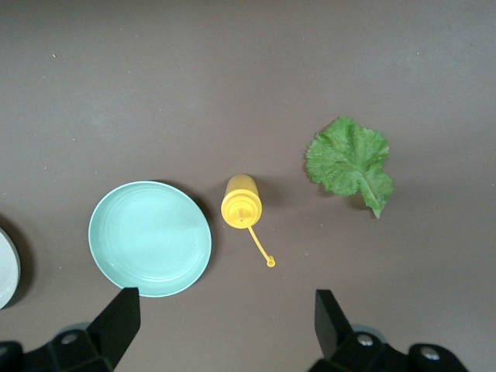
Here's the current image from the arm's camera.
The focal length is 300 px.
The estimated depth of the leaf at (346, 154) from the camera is 46.3cm.
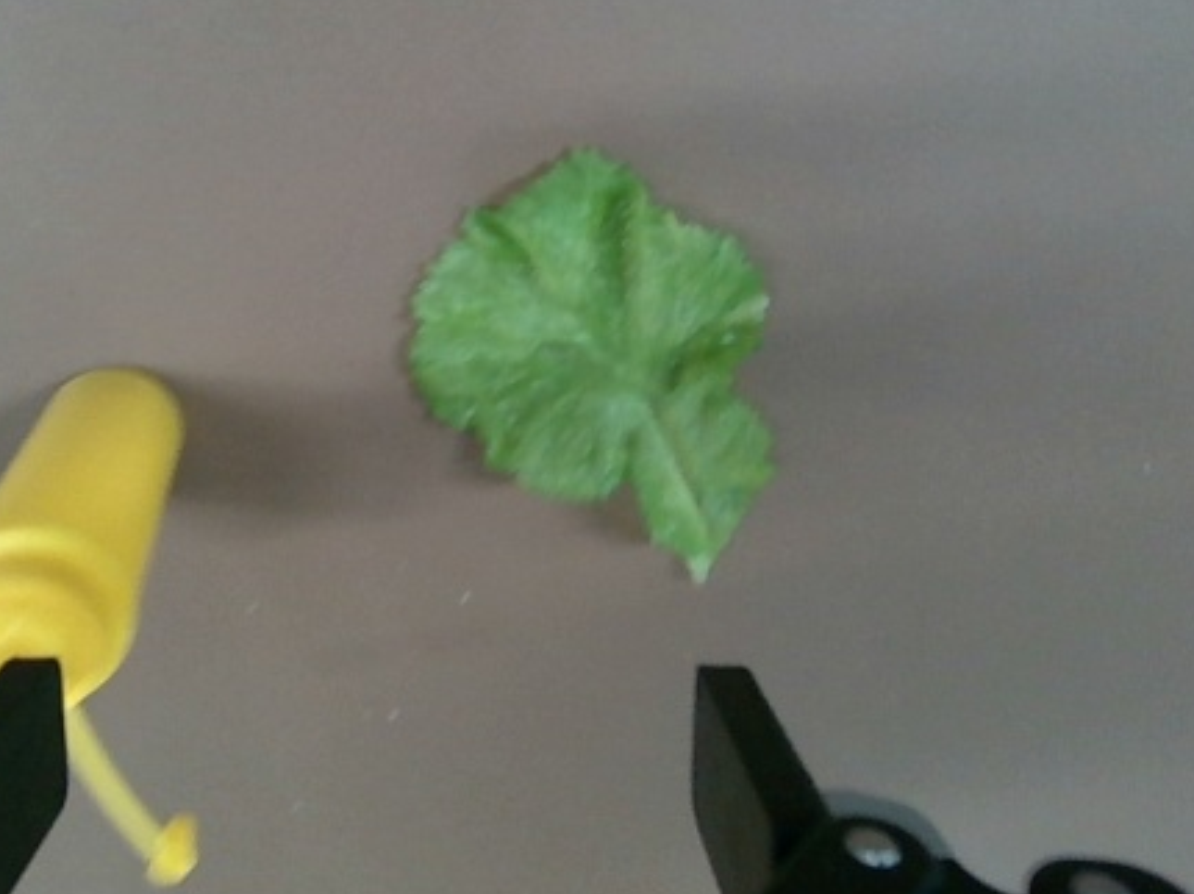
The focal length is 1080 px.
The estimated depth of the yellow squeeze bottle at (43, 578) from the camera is 24.1cm.
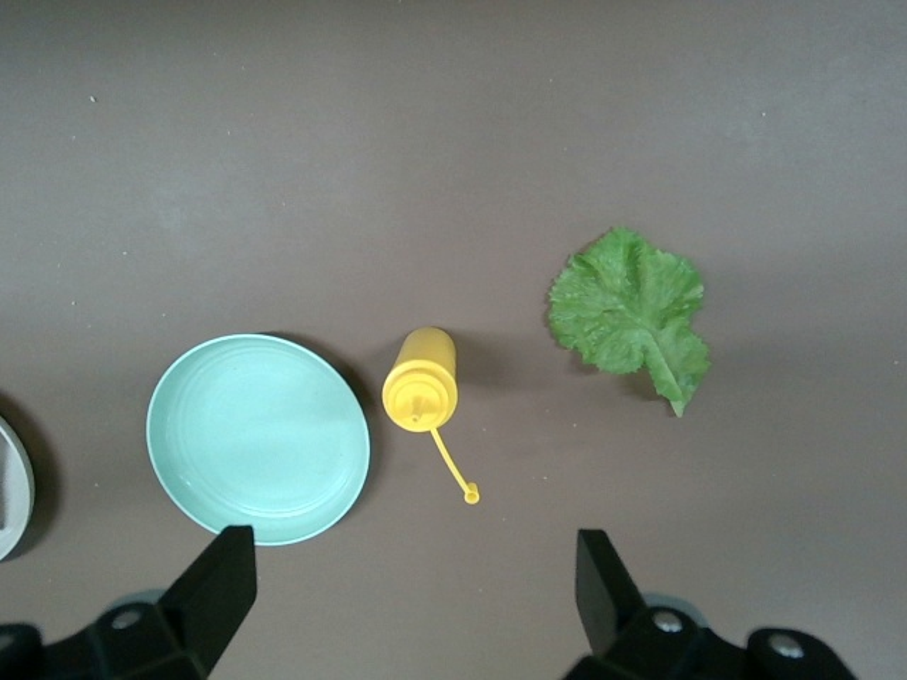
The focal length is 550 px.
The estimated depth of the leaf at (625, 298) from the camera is 45.8cm.
